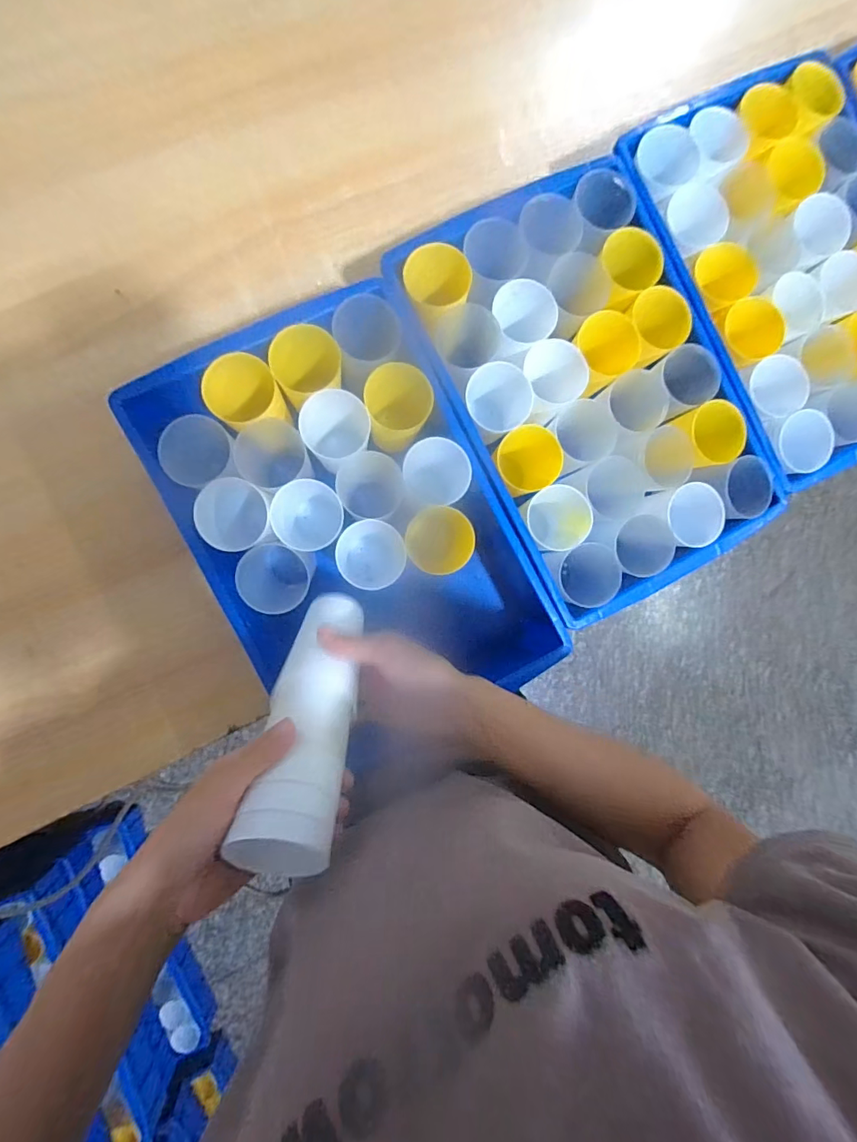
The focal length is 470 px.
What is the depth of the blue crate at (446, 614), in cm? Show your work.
Edges: (316, 296), (514, 688)
Actual span ≈ 44.0 cm
Span in pixels = sqrt((514 - 316)^2 + (688 - 296)^2) = 439 px
Depth = focal length * actual span / span in pixels = 470 * 44.0 / 439 = 47.1 cm
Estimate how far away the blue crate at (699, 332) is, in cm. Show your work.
Edges: (490, 199), (682, 580)
Actual span ≈ 44.4 cm
Span in pixels = sqrt((682 - 490)^2 + (580 - 199)^2) = 427 px
Depth = focal length * actual span / span in pixels = 470 * 44.4 / 427 = 48.9 cm
